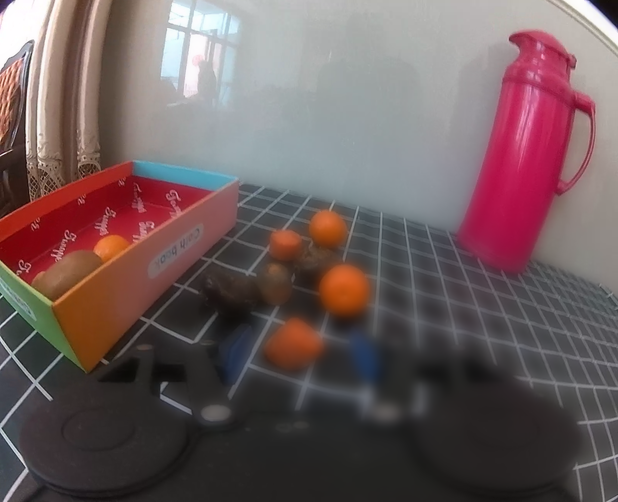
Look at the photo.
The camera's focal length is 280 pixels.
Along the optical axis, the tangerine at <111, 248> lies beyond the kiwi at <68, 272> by 49 millimeters.
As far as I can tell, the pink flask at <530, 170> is 283 millimeters from the camera.
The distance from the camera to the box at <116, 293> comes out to 149 millimeters.
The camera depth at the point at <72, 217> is 241 millimeters.
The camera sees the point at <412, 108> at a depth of 385 millimeters.
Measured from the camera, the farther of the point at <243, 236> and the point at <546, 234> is the point at <546, 234>.
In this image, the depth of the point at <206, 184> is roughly 307 millimeters.
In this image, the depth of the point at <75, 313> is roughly 115 millimeters.
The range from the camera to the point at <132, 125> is 502 millimeters.
